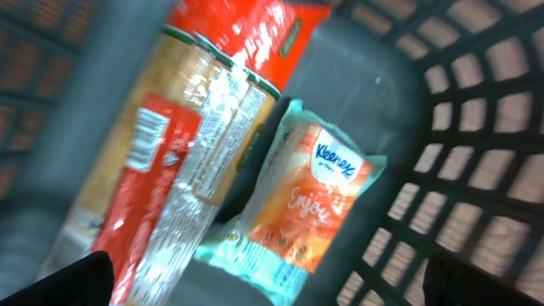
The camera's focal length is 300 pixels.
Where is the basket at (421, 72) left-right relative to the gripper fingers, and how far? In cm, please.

My estimate is 11.2 centimeters right.

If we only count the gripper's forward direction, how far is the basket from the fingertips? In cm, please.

Around 13.9 centimeters forward.

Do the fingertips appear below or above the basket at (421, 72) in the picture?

The fingertips appear below the basket at (421, 72) in the picture.

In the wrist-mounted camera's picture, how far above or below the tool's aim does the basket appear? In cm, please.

Jog 4.0 centimeters up.

